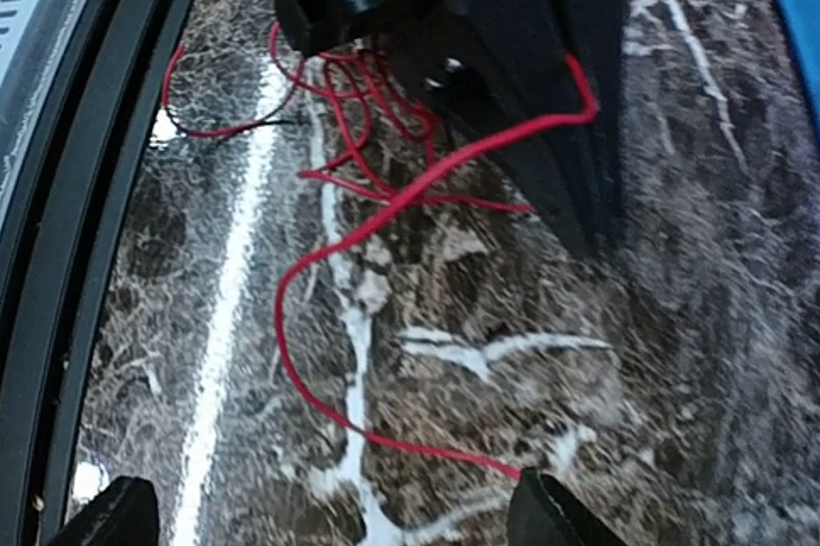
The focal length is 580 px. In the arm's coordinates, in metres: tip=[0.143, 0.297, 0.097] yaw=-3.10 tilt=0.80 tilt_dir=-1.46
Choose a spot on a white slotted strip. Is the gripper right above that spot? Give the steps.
White slotted strip: at (10, 19)
Where the gripper would land: (355, 469)
Gap right in the picture ≈ -0.172 m
Gap up in the picture ≈ 0.200 m
Picture right, in the arm's axes = (cos(yaw), sin(yaw)) = (cos(-3.10), sin(-3.10)) = (-0.999, -0.042)
Picture up, in the arm's axes = (-sin(yaw), cos(yaw)) = (0.042, -0.999)
Move = gap right · picture right + gap up · picture up = -0.172 · (-0.999, -0.042) + 0.200 · (0.042, -0.999) = (0.180, -0.193) m
Goal = tip + move = (0.143, 0.297) + (0.180, -0.193) = (0.323, 0.104) m
Length of the move = √(0.180² + (-0.193)²) = 0.264 m
Lined up (within 0.02 m)? 0.264 ≥ 0.02, so no
